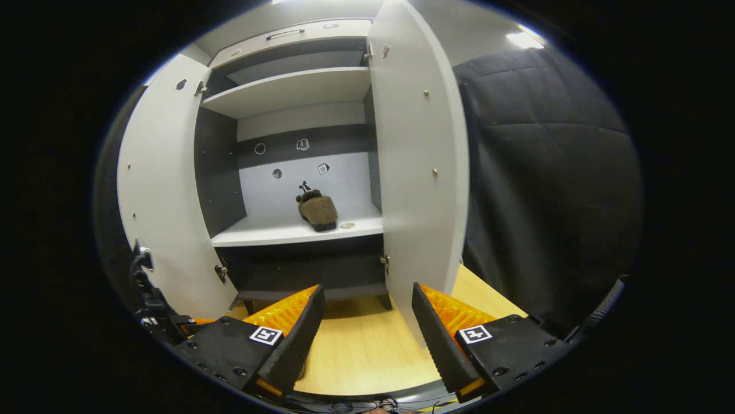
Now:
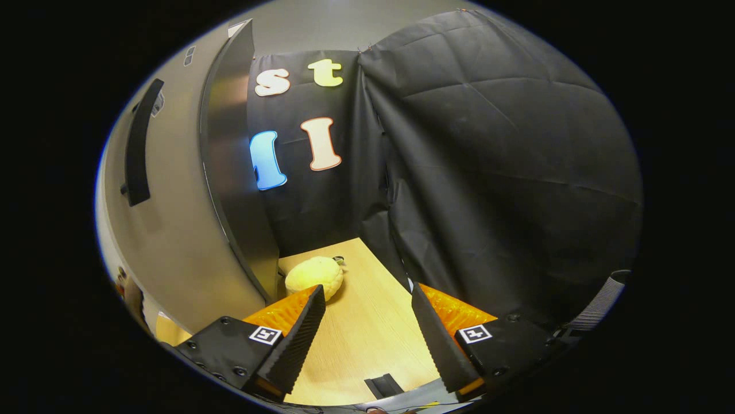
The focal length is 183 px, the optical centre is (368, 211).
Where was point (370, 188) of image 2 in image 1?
hidden
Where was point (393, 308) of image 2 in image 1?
[479, 297]
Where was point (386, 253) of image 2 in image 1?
hidden
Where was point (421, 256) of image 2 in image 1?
[482, 261]
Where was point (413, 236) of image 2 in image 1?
[478, 245]
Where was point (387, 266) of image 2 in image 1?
hidden
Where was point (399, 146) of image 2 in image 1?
[478, 167]
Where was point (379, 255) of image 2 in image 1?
hidden
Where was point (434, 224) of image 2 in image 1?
[499, 236]
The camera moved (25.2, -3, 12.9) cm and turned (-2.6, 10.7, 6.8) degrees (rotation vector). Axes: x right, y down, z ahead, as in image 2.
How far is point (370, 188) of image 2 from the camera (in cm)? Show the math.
In image 1: hidden, so can't triangulate
Depth by eye: about 98.8 cm
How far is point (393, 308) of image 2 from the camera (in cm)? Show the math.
In image 1: (479, 297)
Lens distortion: too large to triangulate
Depth by eye: about 43.4 cm
